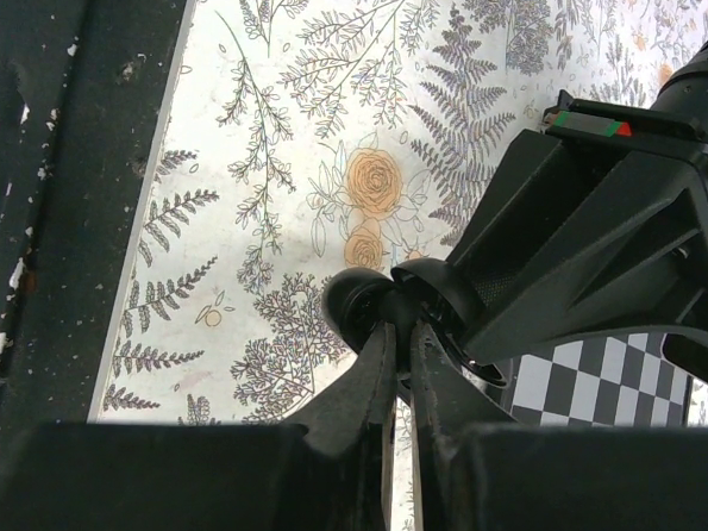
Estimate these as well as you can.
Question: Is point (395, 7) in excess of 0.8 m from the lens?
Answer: no

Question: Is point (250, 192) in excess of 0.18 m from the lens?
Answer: yes

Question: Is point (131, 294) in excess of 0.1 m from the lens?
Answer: yes

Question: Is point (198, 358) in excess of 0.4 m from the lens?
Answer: no

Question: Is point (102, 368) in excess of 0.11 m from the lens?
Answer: yes

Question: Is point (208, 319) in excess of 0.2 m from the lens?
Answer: yes

